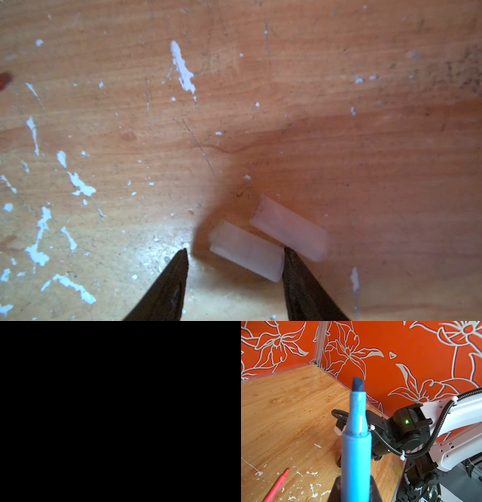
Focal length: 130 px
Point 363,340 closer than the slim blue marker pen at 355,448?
no

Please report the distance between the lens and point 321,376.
755 mm

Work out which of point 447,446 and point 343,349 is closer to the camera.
point 447,446

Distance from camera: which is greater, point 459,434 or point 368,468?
point 459,434

